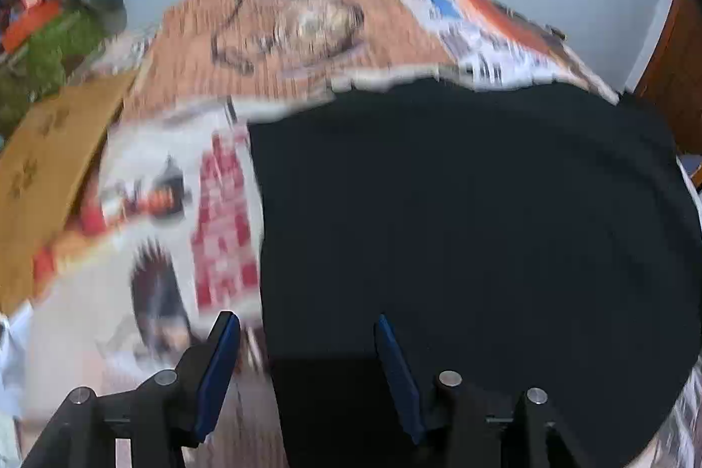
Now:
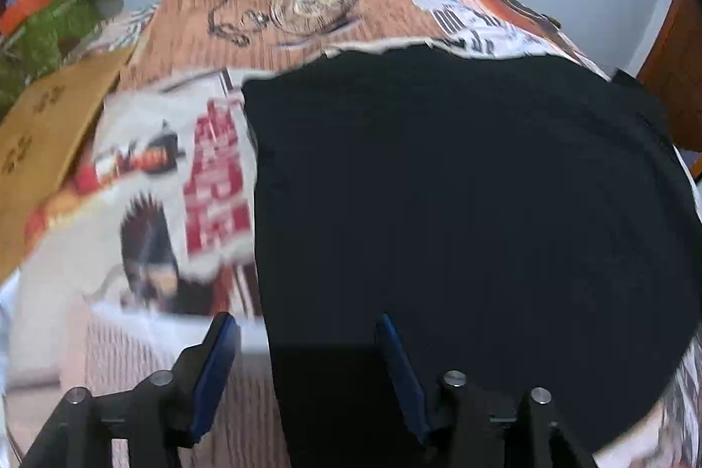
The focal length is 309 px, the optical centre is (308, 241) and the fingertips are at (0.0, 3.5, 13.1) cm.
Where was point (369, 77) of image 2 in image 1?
[375, 110]
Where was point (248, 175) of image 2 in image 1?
[255, 225]
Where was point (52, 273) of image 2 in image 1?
[64, 319]
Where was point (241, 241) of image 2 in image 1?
[250, 299]
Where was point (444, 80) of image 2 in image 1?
[450, 109]
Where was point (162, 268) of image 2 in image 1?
[174, 323]
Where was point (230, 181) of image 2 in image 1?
[238, 232]
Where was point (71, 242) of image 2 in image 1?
[82, 288]
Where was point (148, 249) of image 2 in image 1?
[158, 303]
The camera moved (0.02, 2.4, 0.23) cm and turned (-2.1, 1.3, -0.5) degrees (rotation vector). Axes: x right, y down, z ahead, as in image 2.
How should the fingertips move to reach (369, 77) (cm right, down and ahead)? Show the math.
Same point in image 1: (375, 110)
Lens distortion: too large to triangulate
Estimated depth: about 19.5 cm
Right of the camera: about 4.3 cm
Down from the camera: about -11.6 cm
Offset = (right, down, depth) - fingertips = (4.3, -11.6, 19.5) - (0.0, 3.5, 13.1) = (4.3, -15.1, 6.4) cm
If I closed now, would that point be between the fingertips? no
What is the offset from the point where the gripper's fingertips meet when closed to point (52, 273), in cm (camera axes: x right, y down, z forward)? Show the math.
Same point in image 1: (64, 319)
Lens distortion: too large to triangulate
Estimated depth: about 15.0 cm
Right of the camera: about -16.8 cm
Down from the camera: about 2.1 cm
Offset = (right, down, depth) - fingertips = (-16.8, 2.1, 15.0) - (0.0, 3.5, 13.1) = (-16.8, -1.4, 1.9) cm
If I closed now, would that point be between the fingertips? no
